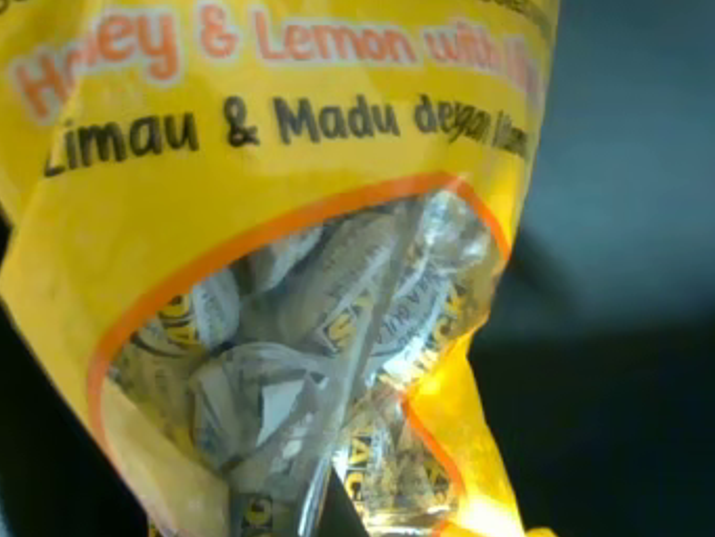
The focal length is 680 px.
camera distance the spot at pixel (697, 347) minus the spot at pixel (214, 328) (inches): 4.3
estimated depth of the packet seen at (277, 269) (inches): 3.1
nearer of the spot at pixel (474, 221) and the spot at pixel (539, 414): spot at pixel (474, 221)
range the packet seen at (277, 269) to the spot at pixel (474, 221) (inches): 1.4
